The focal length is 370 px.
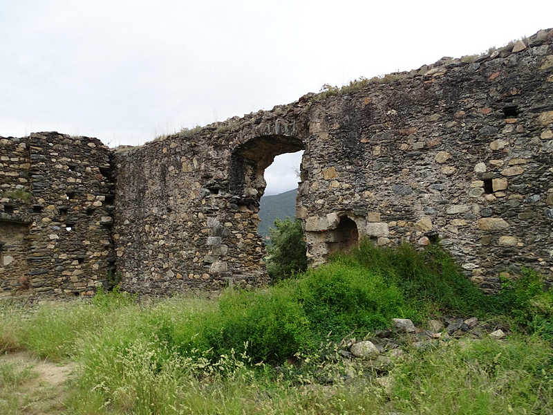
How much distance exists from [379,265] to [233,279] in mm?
3370

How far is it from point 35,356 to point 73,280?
5021 mm

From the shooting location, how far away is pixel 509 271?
526 cm

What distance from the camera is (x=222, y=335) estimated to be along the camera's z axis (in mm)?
4207

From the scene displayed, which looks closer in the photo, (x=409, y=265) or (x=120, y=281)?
(x=409, y=265)

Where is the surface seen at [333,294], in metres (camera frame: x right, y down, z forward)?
(0.75, 1.14, 4.92)

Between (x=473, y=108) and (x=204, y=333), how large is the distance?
5042 mm

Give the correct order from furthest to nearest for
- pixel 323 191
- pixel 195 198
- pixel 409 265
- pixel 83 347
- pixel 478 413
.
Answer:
pixel 195 198 → pixel 323 191 → pixel 409 265 → pixel 83 347 → pixel 478 413

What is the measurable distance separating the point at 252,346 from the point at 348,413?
155 centimetres

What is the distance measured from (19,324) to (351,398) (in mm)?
5932

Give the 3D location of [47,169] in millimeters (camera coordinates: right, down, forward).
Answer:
(-5929, -993, 9695)

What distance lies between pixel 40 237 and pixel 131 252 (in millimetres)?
2192

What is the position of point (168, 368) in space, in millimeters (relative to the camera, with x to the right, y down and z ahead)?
(-1044, 1551, 3615)

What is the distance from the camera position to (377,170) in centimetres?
644

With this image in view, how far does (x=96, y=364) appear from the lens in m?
4.11

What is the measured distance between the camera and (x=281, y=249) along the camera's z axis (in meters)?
17.3

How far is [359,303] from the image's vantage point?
15.9ft

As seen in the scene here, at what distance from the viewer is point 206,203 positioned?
8.45 m

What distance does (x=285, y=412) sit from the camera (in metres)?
2.90

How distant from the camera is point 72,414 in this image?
3451 millimetres

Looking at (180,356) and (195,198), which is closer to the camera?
(180,356)

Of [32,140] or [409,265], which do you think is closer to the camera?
[409,265]

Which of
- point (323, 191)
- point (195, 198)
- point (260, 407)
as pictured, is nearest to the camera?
point (260, 407)
